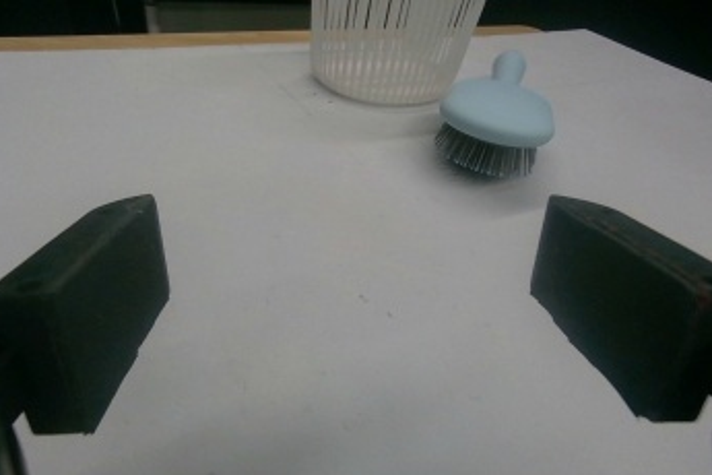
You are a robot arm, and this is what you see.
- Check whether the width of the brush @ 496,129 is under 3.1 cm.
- No.
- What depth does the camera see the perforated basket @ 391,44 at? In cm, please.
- 32.5 cm or so.
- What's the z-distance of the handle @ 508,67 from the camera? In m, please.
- About 0.324 m.
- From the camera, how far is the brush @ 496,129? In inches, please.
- Around 10.2 in.
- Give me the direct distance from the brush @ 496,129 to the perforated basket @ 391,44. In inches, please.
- roughly 4.5 in
